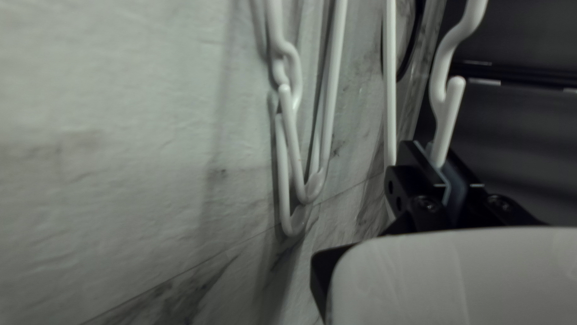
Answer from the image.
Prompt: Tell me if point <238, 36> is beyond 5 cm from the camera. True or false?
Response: True.

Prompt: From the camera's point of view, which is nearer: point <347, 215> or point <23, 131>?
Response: point <23, 131>

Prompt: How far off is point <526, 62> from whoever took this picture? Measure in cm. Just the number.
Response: 63.9

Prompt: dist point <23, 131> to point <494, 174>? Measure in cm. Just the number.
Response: 81.9

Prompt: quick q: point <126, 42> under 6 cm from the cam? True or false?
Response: False.

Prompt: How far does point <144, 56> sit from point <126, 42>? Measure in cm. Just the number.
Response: 0.6

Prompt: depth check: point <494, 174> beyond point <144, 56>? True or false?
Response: True.

